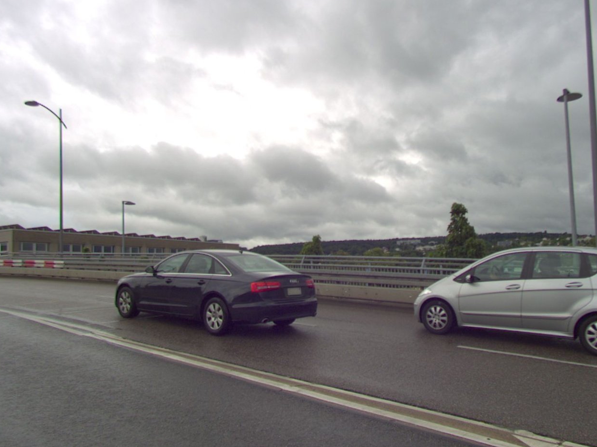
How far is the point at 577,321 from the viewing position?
271 inches

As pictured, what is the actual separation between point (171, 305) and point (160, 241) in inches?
2843

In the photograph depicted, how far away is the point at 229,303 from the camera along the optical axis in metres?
7.61

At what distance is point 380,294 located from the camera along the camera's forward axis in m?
12.2

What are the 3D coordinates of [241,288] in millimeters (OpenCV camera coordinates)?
(-915, 1029, 7777)

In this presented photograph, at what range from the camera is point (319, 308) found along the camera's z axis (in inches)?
277

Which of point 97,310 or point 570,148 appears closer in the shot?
point 97,310

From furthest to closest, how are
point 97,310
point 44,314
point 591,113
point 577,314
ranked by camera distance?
1. point 97,310
2. point 44,314
3. point 591,113
4. point 577,314

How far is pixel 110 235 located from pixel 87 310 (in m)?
65.2

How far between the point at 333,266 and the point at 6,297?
33.8 feet

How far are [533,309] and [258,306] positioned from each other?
4271 millimetres

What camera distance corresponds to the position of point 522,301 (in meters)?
7.43

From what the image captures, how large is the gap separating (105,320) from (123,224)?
67.3 ft

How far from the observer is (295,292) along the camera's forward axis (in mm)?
7098

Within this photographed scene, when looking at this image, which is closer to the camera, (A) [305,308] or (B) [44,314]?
(A) [305,308]

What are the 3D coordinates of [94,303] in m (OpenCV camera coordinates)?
(-5.61, 2.16, 13.34)

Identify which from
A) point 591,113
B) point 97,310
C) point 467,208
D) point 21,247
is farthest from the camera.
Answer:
point 21,247

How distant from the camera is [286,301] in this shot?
7.08 meters

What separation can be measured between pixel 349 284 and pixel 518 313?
2.68 m

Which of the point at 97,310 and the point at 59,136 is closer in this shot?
the point at 97,310

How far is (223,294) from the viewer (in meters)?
7.98

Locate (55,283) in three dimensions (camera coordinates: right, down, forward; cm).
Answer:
(-1119, 273, 2233)

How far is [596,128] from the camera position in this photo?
9.59 metres
